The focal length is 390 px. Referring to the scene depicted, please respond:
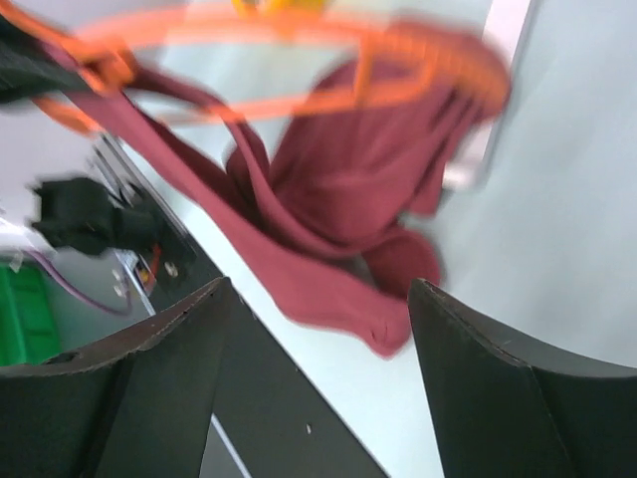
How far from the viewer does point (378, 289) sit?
341 millimetres

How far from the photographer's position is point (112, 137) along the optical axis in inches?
28.04

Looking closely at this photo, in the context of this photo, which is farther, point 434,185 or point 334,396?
point 334,396

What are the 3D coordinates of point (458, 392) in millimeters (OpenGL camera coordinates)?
(35, -39, -99)

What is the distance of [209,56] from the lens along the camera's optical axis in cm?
57.7

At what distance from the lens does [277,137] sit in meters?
0.46

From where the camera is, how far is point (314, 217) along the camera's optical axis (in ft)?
1.16

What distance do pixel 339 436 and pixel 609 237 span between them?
0.864 feet

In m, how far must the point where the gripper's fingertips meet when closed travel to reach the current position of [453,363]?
0.06

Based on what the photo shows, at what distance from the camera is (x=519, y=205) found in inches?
11.35

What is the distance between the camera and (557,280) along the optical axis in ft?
0.87

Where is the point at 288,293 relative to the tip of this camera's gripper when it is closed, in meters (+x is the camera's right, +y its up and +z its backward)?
(-0.029, -0.029, -0.194)

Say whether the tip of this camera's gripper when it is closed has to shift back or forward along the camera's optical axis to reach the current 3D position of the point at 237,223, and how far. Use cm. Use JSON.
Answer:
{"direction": "forward", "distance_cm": 15.0}

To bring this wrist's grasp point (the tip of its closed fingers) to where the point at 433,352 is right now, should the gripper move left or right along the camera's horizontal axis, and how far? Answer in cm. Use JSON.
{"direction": "right", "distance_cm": 3.5}

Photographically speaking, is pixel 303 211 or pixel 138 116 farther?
pixel 303 211

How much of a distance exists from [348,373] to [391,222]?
0.14 m

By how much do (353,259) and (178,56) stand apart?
498mm

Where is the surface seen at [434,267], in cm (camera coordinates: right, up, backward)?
(8.9, -2.0, -31.0)

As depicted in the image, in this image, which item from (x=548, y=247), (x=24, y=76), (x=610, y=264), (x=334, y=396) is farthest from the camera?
(x=334, y=396)

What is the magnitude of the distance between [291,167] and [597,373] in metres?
0.34

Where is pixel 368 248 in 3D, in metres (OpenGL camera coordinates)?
(0.039, -0.006, -0.336)

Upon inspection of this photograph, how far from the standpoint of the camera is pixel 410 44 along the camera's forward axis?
0.17 meters

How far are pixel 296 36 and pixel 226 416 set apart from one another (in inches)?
17.71

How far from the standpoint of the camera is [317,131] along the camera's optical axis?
1.195ft

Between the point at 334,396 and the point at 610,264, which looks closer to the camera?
the point at 610,264

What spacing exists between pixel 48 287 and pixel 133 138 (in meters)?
0.69

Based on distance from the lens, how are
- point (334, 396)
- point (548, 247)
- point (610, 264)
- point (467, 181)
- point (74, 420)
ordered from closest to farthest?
point (74, 420) < point (610, 264) < point (548, 247) < point (467, 181) < point (334, 396)
